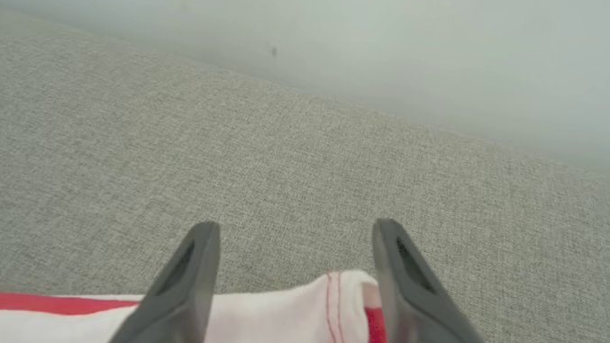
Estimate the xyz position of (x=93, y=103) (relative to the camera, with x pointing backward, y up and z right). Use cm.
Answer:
(-22.4, 3.3, -10.5)

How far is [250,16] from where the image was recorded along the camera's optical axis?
16.80 inches

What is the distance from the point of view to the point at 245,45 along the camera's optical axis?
45.0 cm

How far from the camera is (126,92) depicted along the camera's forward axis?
0.763ft

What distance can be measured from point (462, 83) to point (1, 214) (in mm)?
360

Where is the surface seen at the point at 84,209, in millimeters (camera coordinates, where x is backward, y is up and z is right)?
(-179, -15, -90)

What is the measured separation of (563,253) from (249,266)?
0.13 m

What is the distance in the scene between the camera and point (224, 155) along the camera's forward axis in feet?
0.68

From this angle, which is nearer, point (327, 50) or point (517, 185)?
point (517, 185)

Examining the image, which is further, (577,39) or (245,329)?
(577,39)

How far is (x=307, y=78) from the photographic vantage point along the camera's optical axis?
45.4cm

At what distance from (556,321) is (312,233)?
10.0cm

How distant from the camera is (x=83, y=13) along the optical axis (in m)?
0.48

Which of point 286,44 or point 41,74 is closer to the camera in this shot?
point 41,74

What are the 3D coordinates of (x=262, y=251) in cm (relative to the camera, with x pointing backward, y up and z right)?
(-17.2, -3.2, -1.7)

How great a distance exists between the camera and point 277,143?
8.49 inches

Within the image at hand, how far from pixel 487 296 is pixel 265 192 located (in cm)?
10.1

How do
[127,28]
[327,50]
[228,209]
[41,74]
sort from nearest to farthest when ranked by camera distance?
[228,209] → [41,74] → [327,50] → [127,28]

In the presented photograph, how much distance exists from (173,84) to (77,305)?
0.13 metres

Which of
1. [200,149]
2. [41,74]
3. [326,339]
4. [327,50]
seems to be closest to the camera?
[326,339]

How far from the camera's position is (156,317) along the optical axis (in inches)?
3.10

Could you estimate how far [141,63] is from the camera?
251mm
